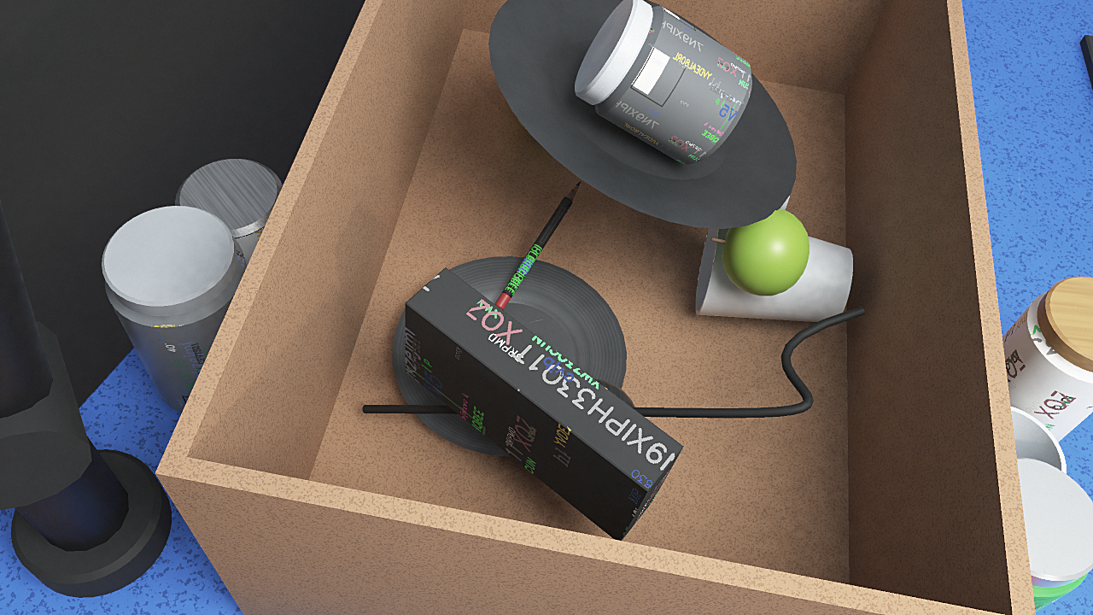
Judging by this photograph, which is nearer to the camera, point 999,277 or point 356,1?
point 999,277

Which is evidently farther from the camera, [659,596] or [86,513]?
[86,513]

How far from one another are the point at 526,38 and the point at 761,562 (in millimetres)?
398

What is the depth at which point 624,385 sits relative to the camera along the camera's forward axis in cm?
73.0

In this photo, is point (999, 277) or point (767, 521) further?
point (999, 277)

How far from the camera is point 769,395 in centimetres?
73.4

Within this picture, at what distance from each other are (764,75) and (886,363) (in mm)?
378

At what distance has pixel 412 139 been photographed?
2.632ft

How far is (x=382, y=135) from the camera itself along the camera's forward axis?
70.0 centimetres

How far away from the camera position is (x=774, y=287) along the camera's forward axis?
2.168ft

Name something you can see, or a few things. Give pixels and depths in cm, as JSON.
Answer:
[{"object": "jar", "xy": [172, 290], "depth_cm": 58.0}, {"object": "pen", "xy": [536, 248], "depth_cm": 76.4}]

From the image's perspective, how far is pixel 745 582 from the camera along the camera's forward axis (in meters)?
0.42

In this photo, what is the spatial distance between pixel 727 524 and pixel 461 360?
0.24 meters

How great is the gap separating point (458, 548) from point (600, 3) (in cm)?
45.8

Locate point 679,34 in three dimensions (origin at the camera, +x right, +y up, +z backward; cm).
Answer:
(8.3, 17.1, -60.2)

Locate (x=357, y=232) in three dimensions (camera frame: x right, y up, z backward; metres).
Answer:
(-0.134, 0.053, -0.677)

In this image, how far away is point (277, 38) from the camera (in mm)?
1056

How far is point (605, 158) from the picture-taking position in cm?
63.4
